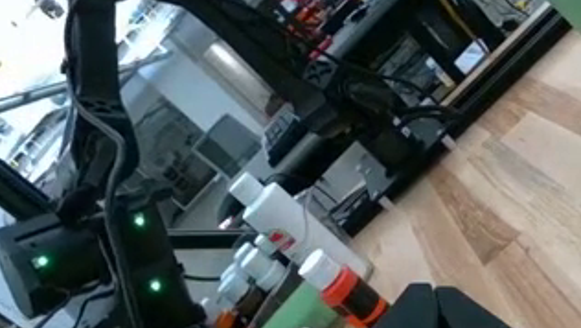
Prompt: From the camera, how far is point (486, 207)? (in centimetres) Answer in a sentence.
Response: Seen from the camera, point (486, 207) lies at a depth of 52.7 centimetres.

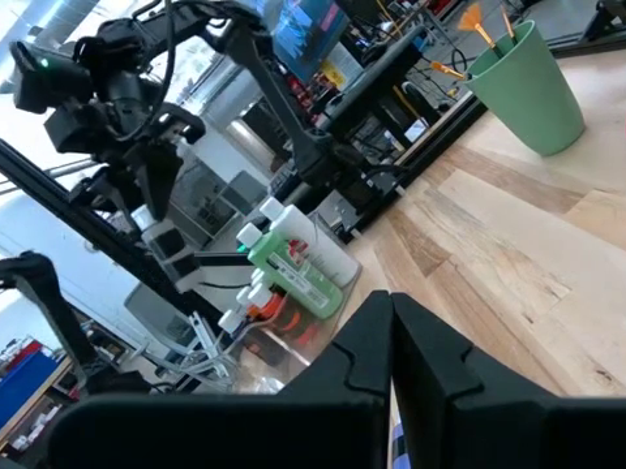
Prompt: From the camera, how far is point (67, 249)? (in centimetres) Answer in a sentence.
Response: Seen from the camera, point (67, 249) lies at a depth of 367.1 centimetres.

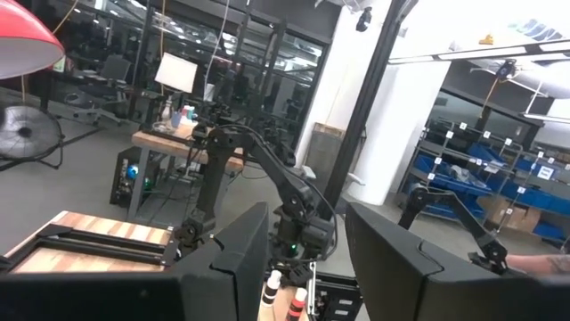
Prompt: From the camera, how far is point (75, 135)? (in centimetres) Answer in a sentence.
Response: Seen from the camera, point (75, 135) lies at a depth of 378.1 centimetres.

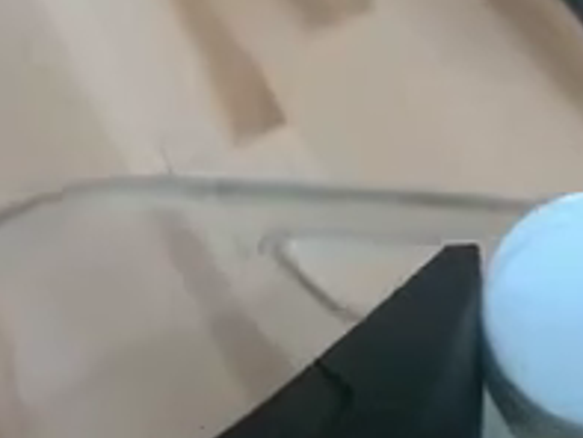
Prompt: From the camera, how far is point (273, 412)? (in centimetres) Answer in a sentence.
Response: Seen from the camera, point (273, 412) lies at a depth of 7.0 centimetres.

